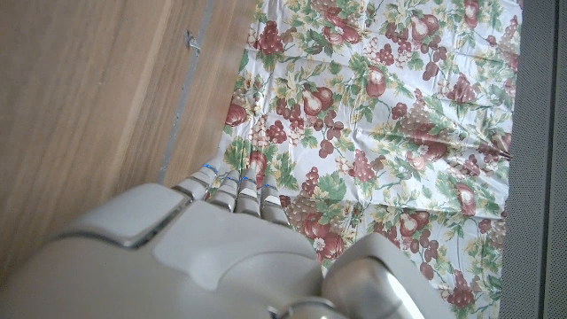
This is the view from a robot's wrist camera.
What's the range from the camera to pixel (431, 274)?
~53.7 cm
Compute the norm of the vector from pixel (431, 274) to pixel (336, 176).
~36.0 cm
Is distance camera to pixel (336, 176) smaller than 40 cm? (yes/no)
no
